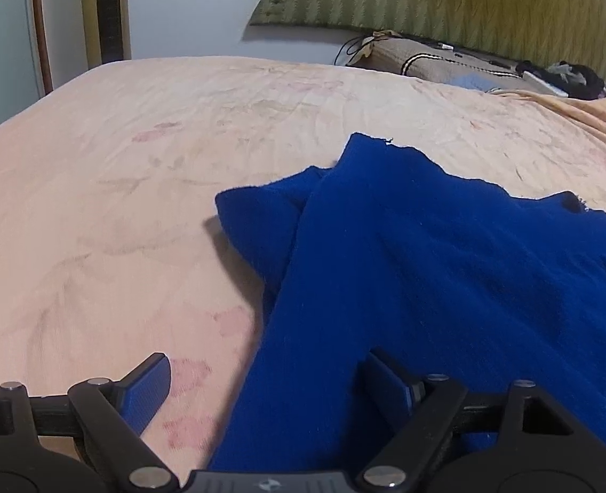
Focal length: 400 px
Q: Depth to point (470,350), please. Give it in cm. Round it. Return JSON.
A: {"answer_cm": 15}
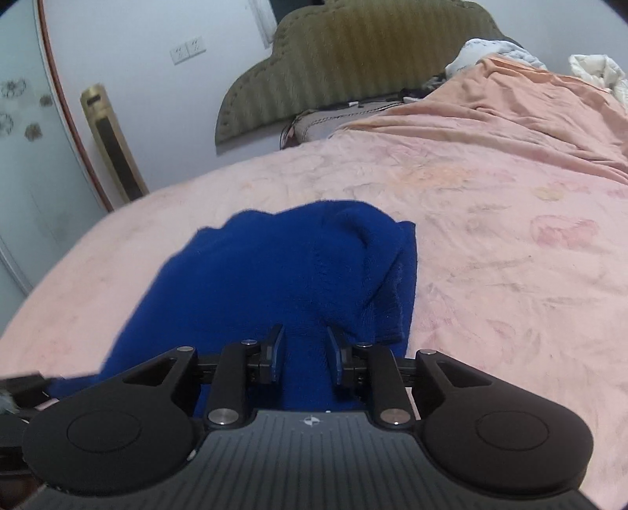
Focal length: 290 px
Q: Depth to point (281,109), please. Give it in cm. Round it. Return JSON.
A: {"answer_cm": 125}
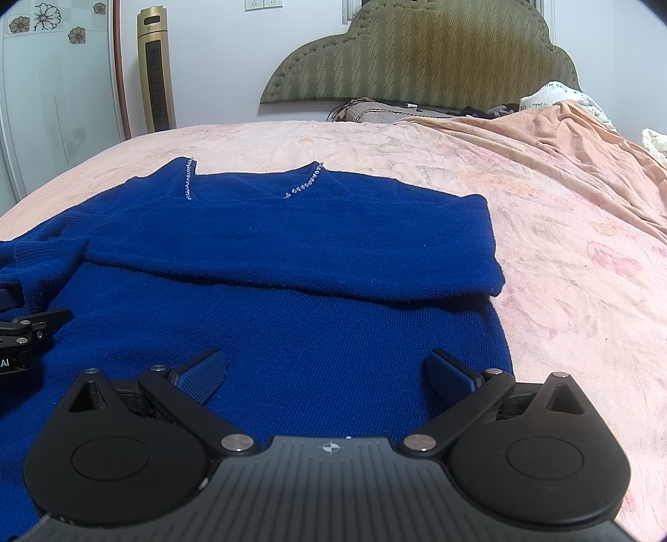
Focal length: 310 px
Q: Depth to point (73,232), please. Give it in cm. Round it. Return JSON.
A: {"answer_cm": 23}
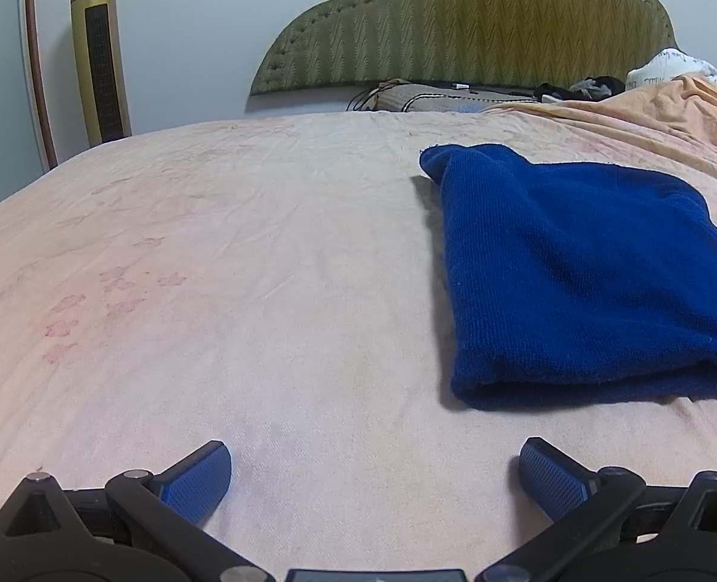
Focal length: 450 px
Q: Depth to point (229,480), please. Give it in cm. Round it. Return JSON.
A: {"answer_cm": 13}
